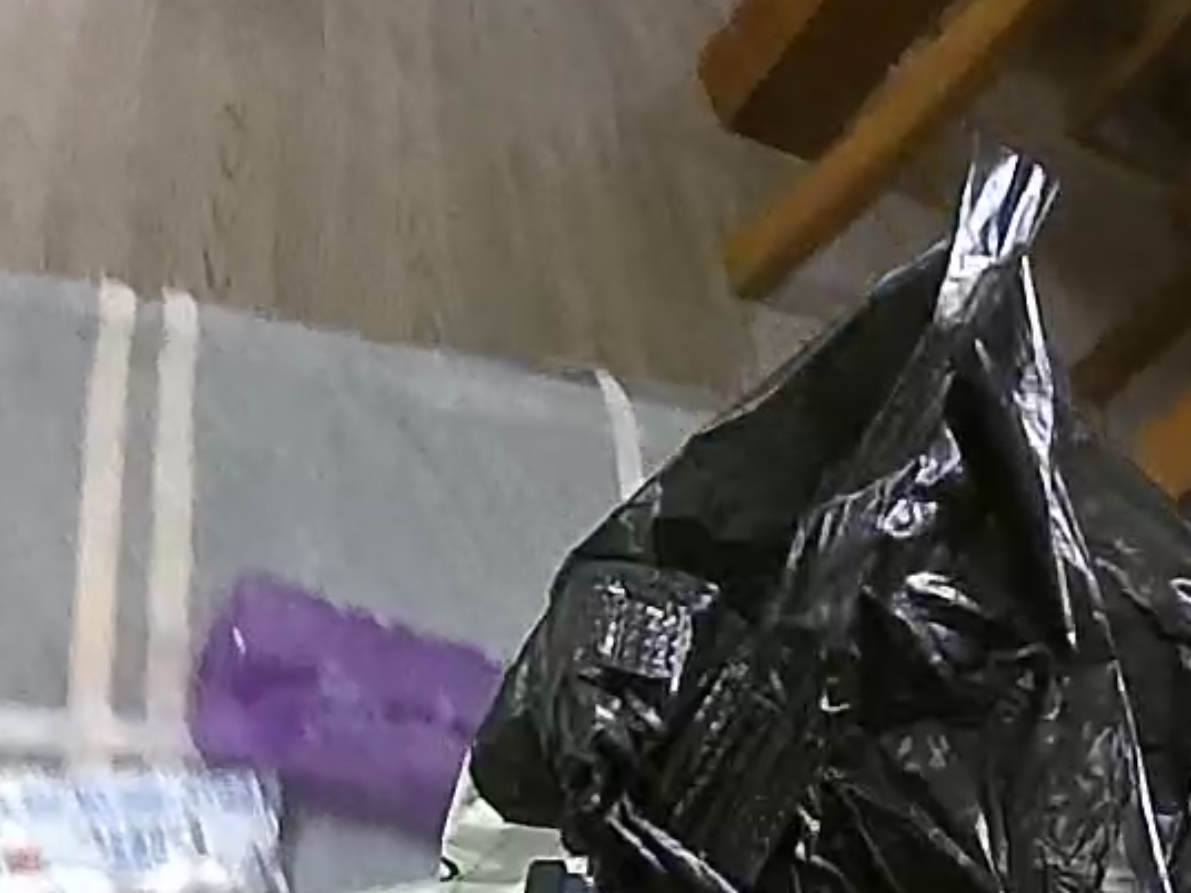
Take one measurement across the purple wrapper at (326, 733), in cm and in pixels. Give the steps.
True size ≈ 3.7 cm
Edge pixels: (300, 810), (367, 617)
Apparent size = √((367 − 300)² + (810 − 617)²) = 204 px
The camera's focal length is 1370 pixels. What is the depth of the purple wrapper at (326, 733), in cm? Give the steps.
Depth = focal length × true size / apparent size = 1370 × 3.7 / 204 = 24.8 cm
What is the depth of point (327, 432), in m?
0.296
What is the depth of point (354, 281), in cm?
69.4
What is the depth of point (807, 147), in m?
1.053
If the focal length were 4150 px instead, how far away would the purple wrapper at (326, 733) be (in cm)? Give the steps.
Depth = focal length × true size / apparent size = 4150 × 3.7 / 204 = 75.3 cm
